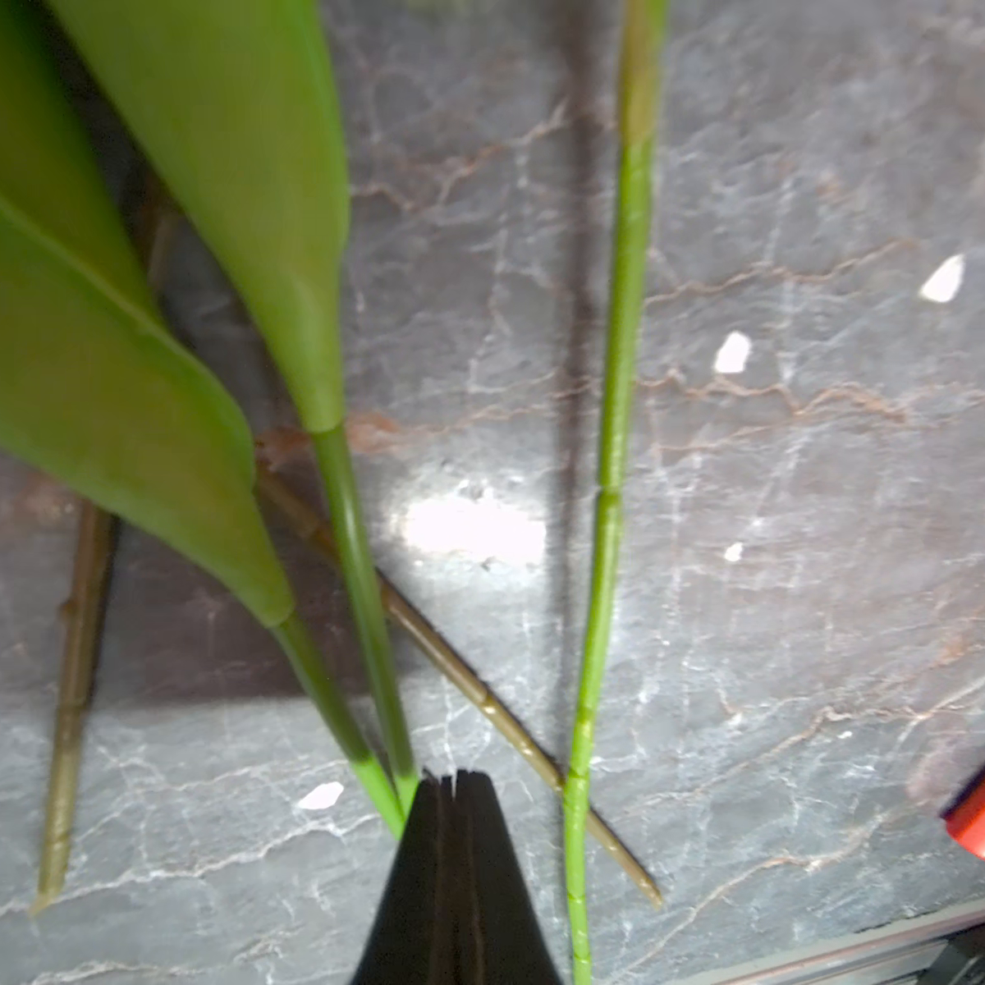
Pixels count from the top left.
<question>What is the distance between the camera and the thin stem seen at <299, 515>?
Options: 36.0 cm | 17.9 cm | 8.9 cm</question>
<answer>8.9 cm</answer>
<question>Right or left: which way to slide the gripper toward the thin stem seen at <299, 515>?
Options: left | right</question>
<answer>left</answer>
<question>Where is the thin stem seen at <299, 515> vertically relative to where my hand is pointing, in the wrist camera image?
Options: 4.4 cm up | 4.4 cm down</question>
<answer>4.4 cm up</answer>
